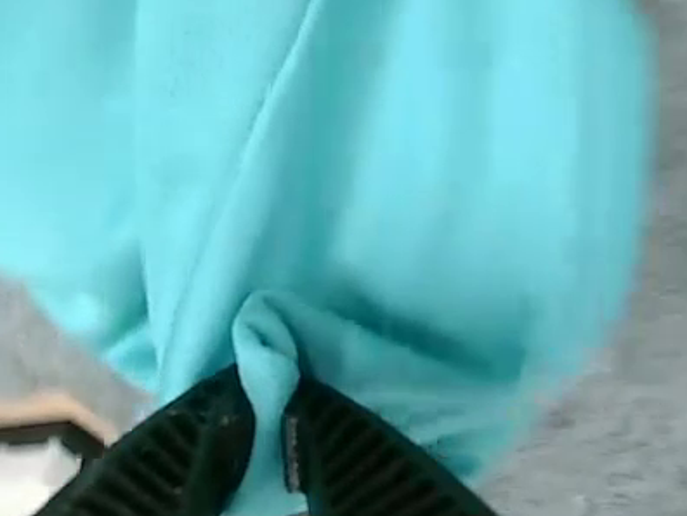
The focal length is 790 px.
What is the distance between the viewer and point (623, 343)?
0.178 meters

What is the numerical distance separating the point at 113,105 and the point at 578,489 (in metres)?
0.147

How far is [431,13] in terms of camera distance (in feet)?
0.430

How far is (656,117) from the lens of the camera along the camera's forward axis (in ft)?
0.493

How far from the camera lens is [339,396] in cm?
12.7

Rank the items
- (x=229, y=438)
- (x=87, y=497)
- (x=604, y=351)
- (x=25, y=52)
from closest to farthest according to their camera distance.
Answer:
(x=87, y=497), (x=229, y=438), (x=25, y=52), (x=604, y=351)

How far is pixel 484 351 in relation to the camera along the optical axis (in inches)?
6.19

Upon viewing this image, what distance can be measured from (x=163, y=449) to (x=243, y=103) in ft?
0.198

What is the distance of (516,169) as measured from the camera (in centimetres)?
14.1

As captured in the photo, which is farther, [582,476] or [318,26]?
[582,476]

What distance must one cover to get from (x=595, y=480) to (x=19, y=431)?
0.151 meters

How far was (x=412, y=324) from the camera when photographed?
0.511 ft

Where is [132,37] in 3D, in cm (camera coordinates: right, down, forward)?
(-3.8, -3.9, 14.1)

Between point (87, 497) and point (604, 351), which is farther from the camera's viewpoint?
point (604, 351)

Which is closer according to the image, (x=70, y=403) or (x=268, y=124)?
(x=268, y=124)

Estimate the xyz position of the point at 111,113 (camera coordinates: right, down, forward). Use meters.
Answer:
(-0.044, -0.027, 0.149)

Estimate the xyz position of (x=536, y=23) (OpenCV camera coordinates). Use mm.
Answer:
(31, -38, 130)

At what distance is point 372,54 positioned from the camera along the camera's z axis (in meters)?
0.135

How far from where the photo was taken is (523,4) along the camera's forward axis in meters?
0.129

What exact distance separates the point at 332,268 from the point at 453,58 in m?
0.044

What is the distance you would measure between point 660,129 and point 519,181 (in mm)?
32

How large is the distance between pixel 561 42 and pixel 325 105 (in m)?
0.040

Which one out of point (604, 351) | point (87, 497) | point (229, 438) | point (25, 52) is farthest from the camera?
point (604, 351)
